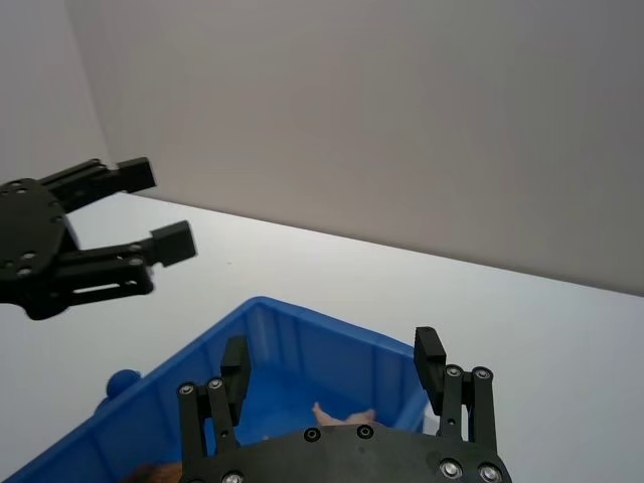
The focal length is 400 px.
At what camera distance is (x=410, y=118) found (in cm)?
49.6

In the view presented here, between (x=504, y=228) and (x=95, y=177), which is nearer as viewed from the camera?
(x=95, y=177)

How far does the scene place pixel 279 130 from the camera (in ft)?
1.96

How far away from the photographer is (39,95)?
0.68 m

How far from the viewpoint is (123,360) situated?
403 mm

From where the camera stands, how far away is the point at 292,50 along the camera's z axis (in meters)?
0.53

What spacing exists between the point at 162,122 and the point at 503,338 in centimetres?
64.7

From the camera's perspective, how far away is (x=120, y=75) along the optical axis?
0.71 meters

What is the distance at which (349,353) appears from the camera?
317mm

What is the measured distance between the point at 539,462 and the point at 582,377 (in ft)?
0.35

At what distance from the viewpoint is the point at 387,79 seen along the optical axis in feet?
1.61

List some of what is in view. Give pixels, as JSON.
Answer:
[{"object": "pig", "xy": [354, 420]}]

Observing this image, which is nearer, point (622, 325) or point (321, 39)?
point (622, 325)

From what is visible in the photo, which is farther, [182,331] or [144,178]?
[182,331]

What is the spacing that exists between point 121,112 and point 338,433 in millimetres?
814

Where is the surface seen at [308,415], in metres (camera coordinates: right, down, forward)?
(-0.010, 0.143, 0.326)

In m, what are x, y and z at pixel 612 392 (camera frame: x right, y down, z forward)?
(0.246, 0.127, 0.331)

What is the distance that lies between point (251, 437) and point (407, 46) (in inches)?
17.43
